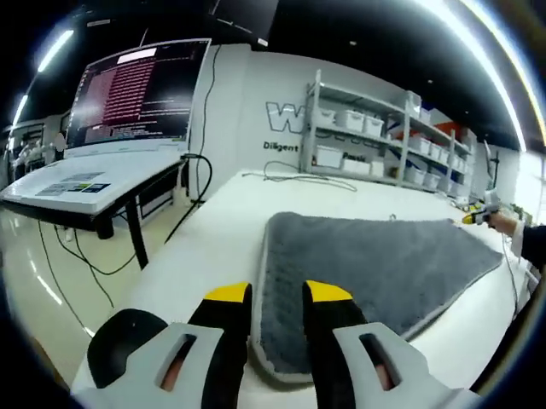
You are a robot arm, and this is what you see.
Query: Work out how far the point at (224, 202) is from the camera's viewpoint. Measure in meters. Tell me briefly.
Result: I'd estimate 0.459 m.
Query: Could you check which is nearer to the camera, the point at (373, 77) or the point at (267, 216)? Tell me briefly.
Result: The point at (267, 216).
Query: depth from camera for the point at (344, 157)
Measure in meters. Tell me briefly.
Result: Estimated at 2.793 m.
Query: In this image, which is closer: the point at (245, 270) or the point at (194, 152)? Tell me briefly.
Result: The point at (245, 270) sits closer.
